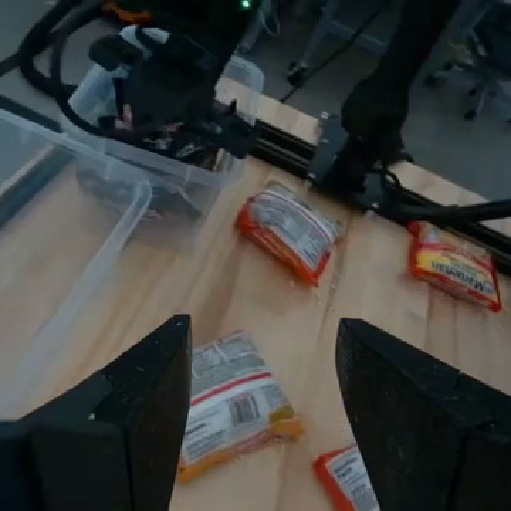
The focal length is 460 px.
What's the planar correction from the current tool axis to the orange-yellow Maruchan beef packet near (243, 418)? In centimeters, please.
right 0.2, down 22.2
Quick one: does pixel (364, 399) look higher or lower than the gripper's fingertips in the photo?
lower
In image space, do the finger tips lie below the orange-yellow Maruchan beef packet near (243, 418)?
no
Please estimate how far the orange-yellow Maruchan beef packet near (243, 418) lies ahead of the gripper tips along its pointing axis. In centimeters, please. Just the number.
24.7
